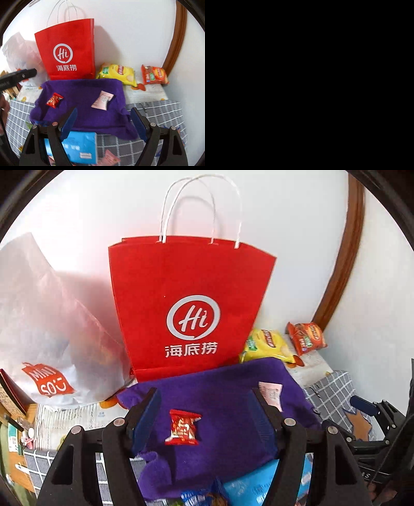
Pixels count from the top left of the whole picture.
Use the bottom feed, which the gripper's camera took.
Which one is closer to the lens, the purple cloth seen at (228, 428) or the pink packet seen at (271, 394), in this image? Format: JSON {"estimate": "purple cloth"}
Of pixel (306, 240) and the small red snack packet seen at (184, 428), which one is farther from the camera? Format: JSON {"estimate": "pixel (306, 240)"}
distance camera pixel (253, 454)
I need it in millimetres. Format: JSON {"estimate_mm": 230}
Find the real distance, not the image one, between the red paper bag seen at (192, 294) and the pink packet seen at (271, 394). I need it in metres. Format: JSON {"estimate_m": 0.258}
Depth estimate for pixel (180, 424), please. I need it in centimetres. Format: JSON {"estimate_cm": 24.0}
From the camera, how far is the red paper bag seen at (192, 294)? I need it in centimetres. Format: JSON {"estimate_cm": 21.0}
